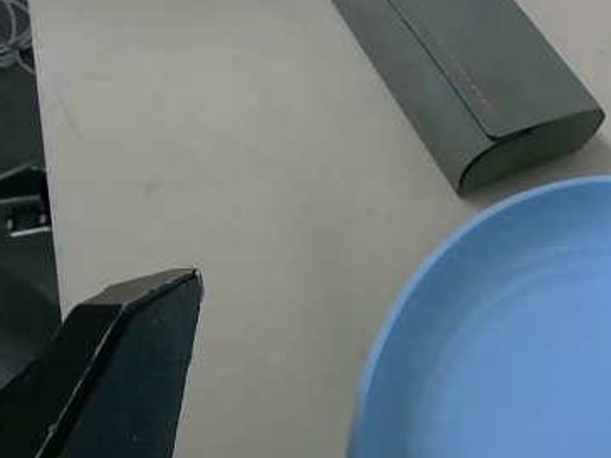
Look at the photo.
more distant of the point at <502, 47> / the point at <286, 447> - the point at <502, 47>
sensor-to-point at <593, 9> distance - 0.261 m
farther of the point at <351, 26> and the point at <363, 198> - the point at <351, 26>
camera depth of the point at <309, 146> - 0.222 m
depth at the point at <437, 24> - 0.217 m
